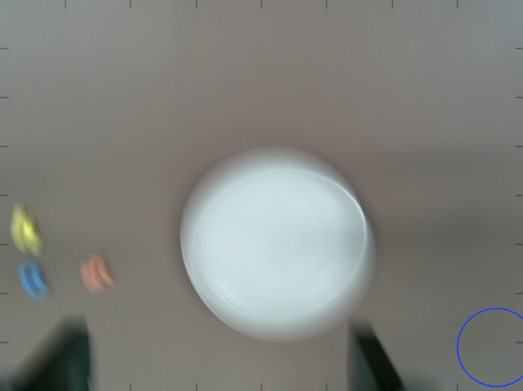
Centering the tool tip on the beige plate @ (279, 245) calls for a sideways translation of 41 mm to the right.
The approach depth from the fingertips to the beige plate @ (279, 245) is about 328 mm.
